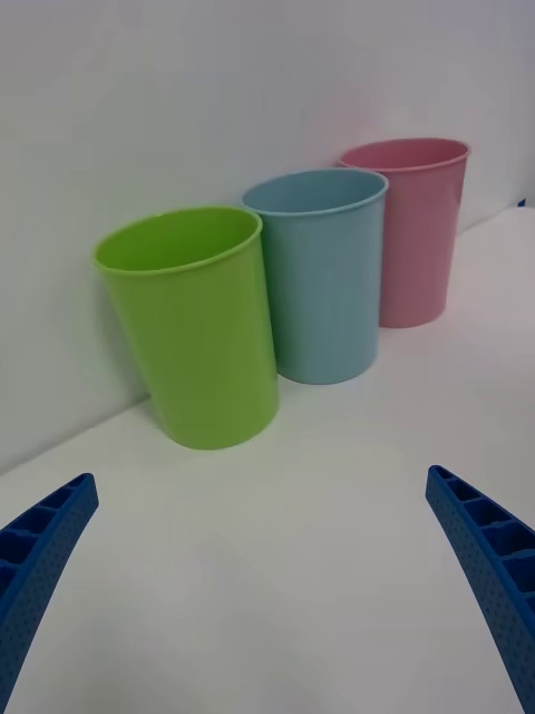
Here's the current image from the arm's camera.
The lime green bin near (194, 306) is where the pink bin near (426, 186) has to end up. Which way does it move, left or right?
left

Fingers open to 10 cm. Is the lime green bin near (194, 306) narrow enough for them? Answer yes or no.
no

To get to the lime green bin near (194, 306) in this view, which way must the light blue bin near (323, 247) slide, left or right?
left

